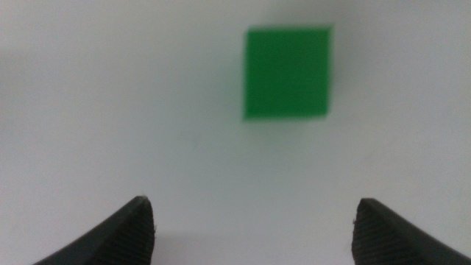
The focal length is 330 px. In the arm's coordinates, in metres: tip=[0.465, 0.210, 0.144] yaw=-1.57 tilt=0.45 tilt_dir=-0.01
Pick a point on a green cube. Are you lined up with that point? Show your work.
Green cube: pixel (287, 51)
Spot straight below the gripper: (242, 194)
Offset right in the image ≈ 0.025 m
Offset up in the image ≈ 0.086 m
Image right, in the arm's axes = (cos(yaw), sin(yaw)) = (cos(-1.57), sin(-1.57)) = (0.001, -1.000)
Image up, in the arm's axes = (-sin(yaw), cos(yaw)) = (1.000, 0.001)
Move = offset right × image right + offset up × image up = 0.025 × (0.001, -1.000) + 0.086 × (1.000, 0.001) = (0.086, -0.025) m
Goal = tip + move = (0.465, 0.210) + (0.086, -0.025) = (0.551, 0.185) m
Length of the move = √(0.086² + (-0.025)²) = 0.090 m
Lined up (within 0.02 m)? 0.090 ≥ 0.02, so no
